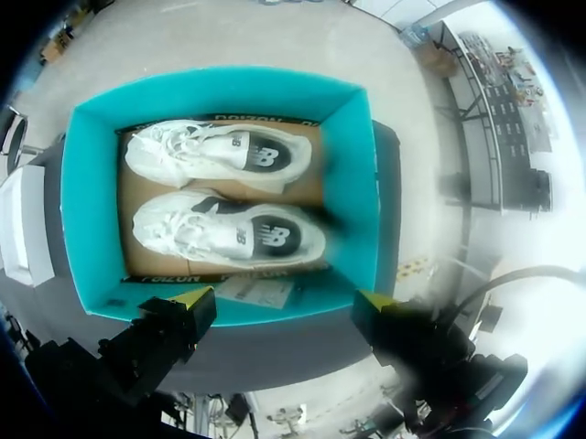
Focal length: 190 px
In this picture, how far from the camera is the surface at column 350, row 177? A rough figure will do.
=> 0.26 m
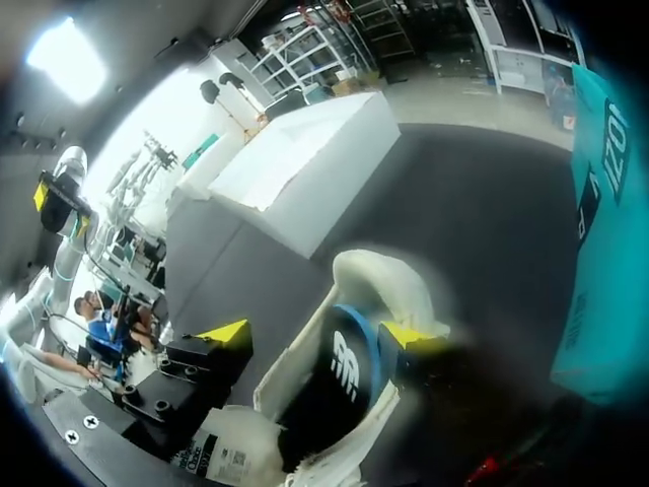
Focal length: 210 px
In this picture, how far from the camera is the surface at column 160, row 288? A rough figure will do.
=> 1.81 m
